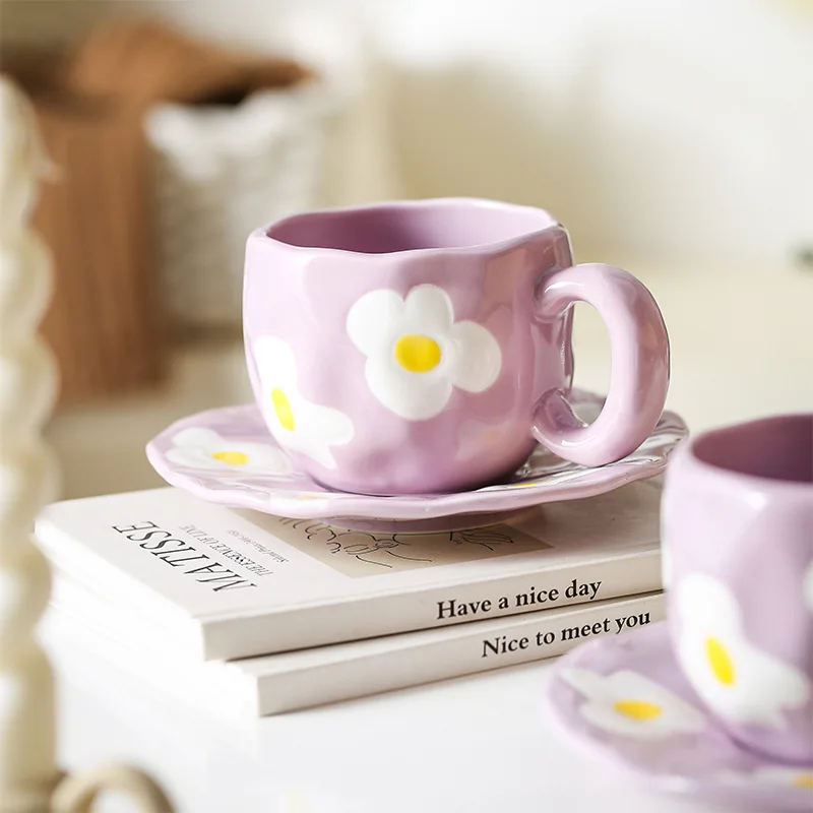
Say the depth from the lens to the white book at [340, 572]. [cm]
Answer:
~52.3 cm
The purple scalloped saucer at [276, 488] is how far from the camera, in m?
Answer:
~0.552 m
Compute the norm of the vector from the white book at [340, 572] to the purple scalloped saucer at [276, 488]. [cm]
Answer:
~4.0 cm
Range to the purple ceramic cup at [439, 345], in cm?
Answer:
~53.1 cm
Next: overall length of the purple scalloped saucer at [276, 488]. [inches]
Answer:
~5.4 in
